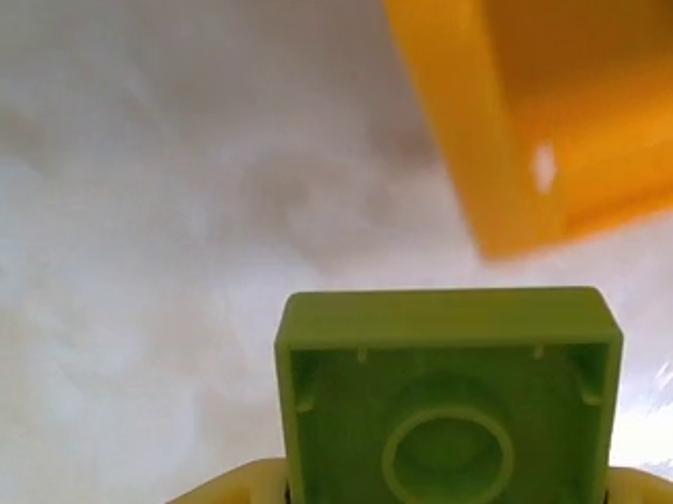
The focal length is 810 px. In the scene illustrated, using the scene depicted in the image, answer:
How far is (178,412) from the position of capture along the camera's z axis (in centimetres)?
18.8

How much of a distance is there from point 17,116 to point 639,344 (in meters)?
0.140

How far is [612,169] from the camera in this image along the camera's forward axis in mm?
125

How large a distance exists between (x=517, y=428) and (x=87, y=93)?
12.9cm

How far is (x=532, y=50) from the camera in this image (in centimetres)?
15.8

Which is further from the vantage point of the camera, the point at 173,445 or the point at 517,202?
the point at 173,445

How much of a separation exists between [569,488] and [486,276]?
0.315ft

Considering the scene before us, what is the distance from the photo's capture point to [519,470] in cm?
7.8

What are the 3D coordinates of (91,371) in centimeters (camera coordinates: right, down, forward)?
(-5.3, 2.6, 18.8)

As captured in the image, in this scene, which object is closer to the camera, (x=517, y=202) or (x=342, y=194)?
(x=517, y=202)

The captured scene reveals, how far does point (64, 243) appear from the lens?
0.182m

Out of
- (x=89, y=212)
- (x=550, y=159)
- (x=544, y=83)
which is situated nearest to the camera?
(x=550, y=159)

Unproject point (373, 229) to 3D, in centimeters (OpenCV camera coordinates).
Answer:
(0.8, -0.5, 17.2)

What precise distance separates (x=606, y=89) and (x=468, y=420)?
2.81 inches

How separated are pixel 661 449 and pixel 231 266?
0.103 m

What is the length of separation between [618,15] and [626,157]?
0.152 ft

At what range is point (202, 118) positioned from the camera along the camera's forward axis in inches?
6.76

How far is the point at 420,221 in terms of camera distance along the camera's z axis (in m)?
0.170

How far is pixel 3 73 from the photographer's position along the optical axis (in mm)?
175

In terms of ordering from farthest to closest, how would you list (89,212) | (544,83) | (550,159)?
(89,212) > (544,83) > (550,159)

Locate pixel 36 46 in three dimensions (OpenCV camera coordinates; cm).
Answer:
(-6.1, -4.2, 17.3)

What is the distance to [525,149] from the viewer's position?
12.4cm

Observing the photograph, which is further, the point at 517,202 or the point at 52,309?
the point at 52,309
